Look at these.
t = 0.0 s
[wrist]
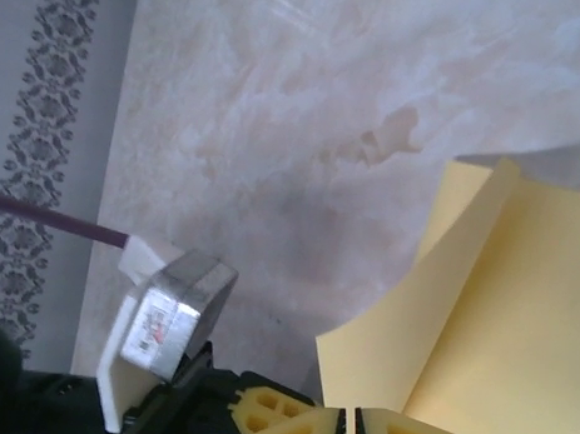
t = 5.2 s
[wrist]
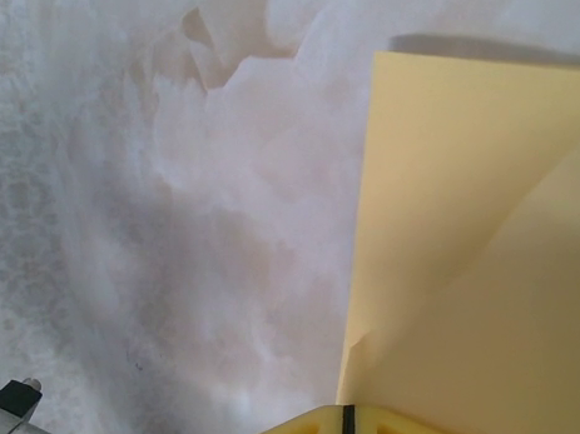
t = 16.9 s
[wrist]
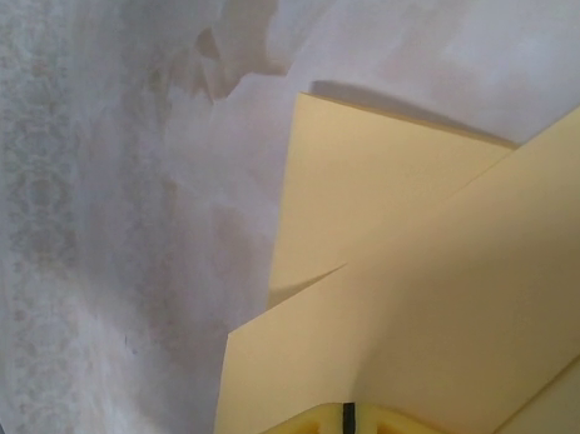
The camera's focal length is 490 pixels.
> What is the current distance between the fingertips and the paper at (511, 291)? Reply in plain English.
1.7 inches away.
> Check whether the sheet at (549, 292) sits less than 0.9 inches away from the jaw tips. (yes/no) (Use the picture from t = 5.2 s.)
no
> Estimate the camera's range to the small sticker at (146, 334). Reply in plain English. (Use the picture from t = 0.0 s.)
I'd say 7.3 inches.
